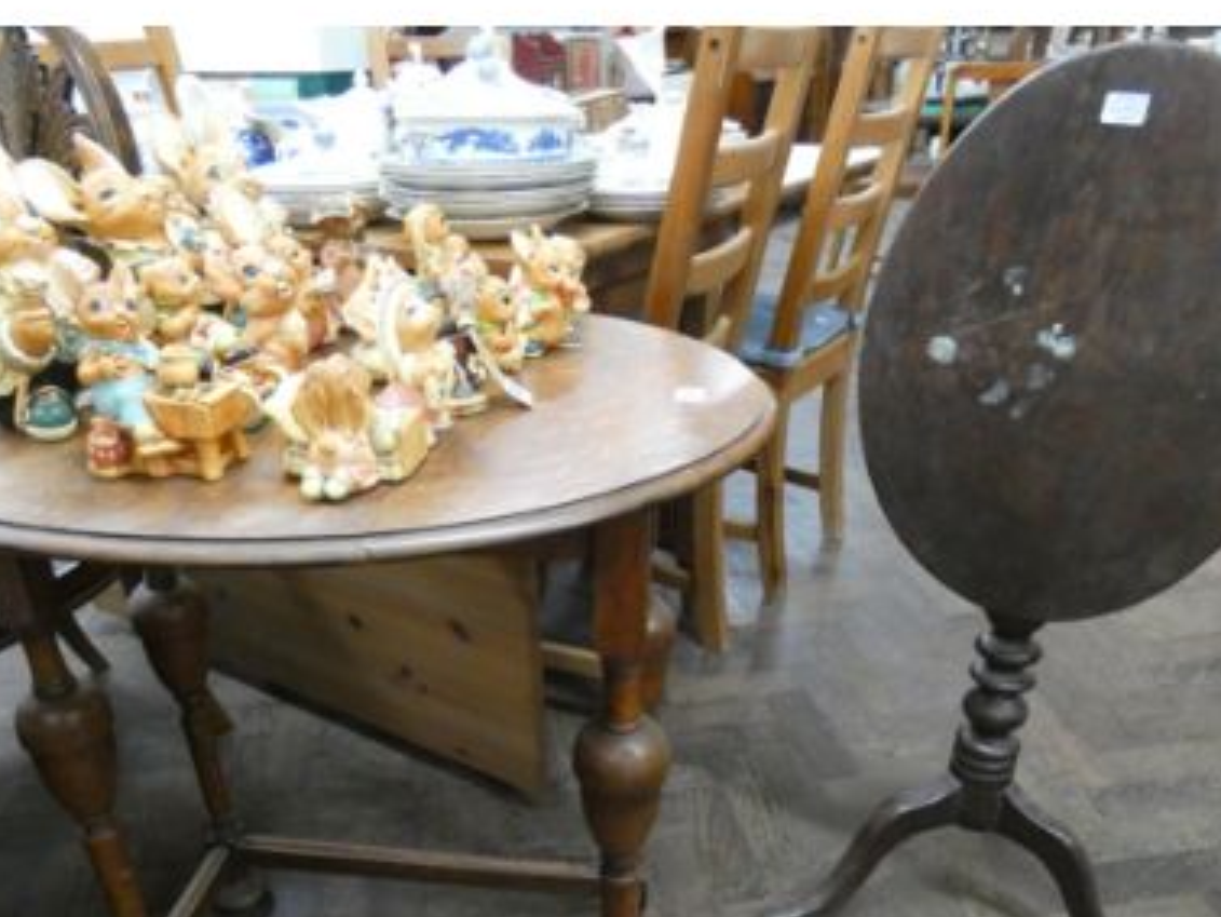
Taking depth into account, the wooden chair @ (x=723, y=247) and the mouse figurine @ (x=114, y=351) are 1.1 meters apart.
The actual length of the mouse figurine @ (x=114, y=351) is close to 0.2 meters.
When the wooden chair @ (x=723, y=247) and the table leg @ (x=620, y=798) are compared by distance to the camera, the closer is the table leg.
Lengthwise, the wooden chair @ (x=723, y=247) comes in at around 0.9 meters.
